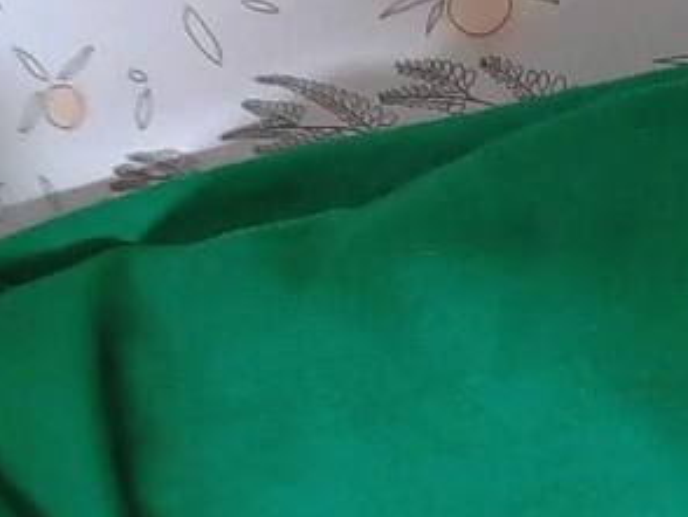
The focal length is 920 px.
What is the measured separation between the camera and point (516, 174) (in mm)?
129

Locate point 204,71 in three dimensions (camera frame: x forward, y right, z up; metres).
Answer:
(0.185, -0.027, 0.037)

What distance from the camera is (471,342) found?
5.07 inches

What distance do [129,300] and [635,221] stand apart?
85 mm

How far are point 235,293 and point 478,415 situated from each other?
0.142 feet

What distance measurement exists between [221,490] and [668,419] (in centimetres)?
6.9

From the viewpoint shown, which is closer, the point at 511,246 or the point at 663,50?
the point at 511,246

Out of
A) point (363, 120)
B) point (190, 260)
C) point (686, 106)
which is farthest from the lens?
point (363, 120)

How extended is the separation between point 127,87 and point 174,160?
1.8 cm

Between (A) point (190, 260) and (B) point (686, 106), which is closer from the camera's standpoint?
(B) point (686, 106)

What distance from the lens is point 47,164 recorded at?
199mm

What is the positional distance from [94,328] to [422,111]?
7.1 cm

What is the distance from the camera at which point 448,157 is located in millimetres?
164

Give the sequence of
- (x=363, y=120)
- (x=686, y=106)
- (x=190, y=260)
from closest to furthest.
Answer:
(x=686, y=106)
(x=190, y=260)
(x=363, y=120)

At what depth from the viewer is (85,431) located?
0.156m

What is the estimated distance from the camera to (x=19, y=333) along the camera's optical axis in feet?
0.538

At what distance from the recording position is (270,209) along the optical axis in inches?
6.93

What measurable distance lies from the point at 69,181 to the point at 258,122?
0.045 meters

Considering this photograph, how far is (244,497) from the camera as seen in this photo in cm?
14.4

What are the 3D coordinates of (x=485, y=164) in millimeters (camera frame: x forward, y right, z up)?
(132, 21, 14)

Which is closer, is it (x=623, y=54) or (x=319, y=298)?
(x=319, y=298)

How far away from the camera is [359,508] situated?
137 millimetres

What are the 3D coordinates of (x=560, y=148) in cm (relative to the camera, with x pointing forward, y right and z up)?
(12.7, 3.1, 1.5)
